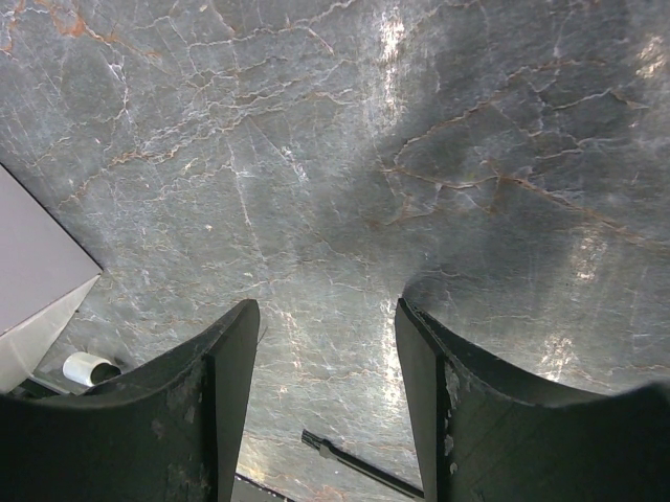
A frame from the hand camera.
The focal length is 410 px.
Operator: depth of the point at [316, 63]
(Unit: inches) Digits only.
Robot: 4.6
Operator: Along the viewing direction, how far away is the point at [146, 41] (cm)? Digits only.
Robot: 14.0
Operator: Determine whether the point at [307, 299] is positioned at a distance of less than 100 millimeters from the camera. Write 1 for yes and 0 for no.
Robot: 0
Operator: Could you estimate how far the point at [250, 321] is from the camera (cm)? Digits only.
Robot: 13.4
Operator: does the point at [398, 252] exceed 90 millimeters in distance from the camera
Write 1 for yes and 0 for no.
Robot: 1
